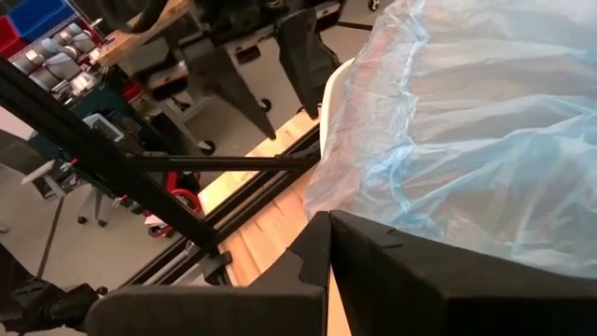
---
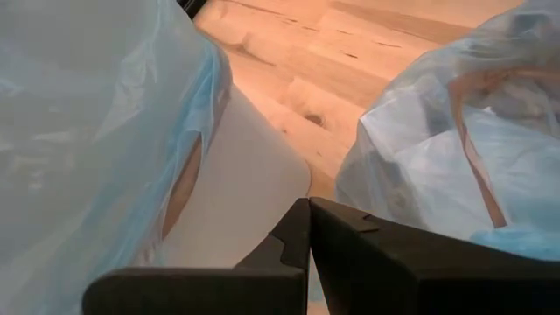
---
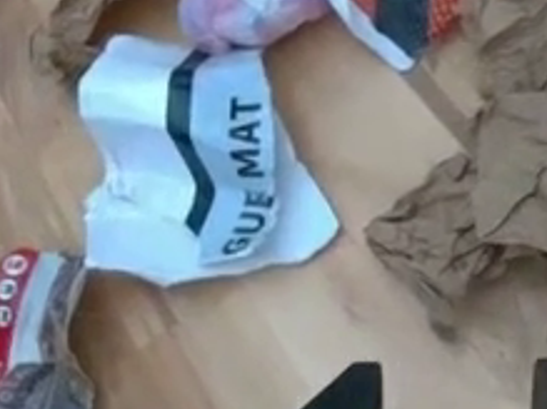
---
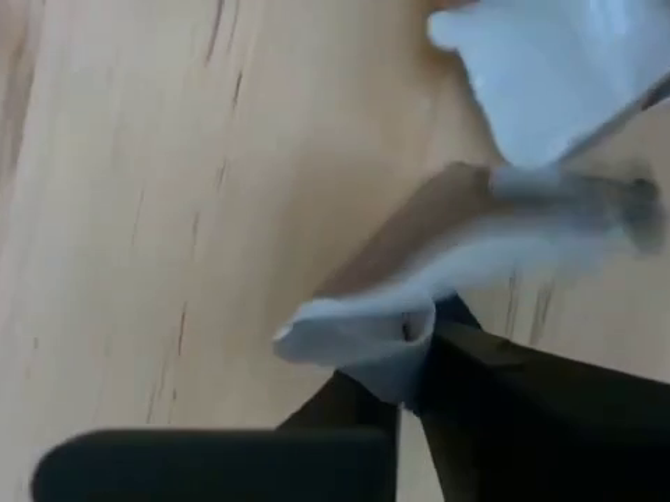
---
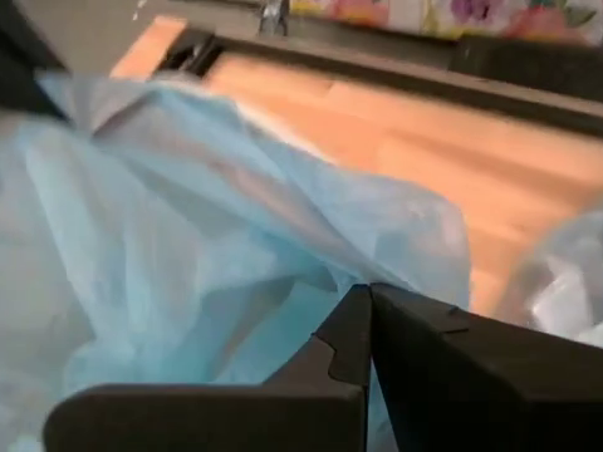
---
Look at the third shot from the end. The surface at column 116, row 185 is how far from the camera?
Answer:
31.8 cm
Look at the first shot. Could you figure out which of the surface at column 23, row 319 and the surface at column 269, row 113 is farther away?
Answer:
The surface at column 269, row 113
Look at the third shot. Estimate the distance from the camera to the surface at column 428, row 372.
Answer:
25.0 cm
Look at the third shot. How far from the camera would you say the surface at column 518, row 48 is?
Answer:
26.2 cm
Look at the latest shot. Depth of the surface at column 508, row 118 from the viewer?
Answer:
45.3 cm
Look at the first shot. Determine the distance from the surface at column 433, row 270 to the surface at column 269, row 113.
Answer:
250.6 cm
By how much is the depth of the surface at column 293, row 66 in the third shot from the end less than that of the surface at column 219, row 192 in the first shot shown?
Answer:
36.9 cm
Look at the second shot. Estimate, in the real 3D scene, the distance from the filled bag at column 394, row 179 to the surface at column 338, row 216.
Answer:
14.2 cm
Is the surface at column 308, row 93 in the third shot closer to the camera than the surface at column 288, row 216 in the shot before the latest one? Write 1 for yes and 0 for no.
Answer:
0
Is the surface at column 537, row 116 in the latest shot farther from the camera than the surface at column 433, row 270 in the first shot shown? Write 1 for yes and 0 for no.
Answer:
1
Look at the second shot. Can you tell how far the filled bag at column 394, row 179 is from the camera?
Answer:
20.3 cm
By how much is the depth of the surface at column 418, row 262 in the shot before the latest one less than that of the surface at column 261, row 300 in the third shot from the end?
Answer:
17.9 cm
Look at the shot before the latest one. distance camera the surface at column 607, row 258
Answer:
11.2 cm
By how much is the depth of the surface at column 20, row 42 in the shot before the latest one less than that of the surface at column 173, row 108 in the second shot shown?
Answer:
4.3 cm
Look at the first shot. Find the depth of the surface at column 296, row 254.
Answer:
7.2 cm
